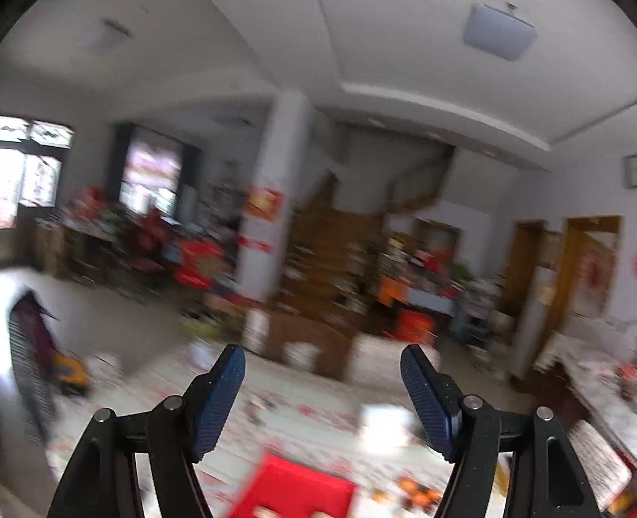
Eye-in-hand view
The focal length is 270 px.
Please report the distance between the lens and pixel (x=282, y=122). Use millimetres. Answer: 2694 mm
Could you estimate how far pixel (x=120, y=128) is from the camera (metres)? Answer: 3.665 m
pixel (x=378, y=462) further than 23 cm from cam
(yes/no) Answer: yes
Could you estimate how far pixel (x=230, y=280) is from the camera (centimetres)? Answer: 290.1 cm
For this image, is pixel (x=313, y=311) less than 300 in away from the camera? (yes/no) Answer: yes
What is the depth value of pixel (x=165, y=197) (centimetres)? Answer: 518.4 cm
